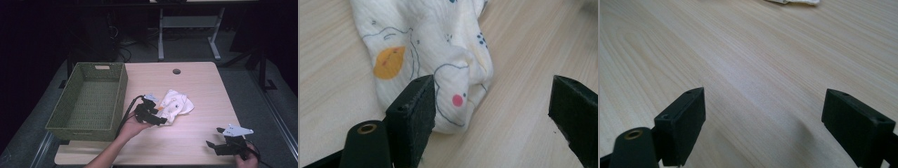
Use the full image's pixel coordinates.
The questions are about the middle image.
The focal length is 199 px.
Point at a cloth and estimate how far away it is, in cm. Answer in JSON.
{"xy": [424, 25], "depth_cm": 14.8}
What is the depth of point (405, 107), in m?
0.070
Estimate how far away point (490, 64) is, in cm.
18.0
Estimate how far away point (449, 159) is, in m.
0.163
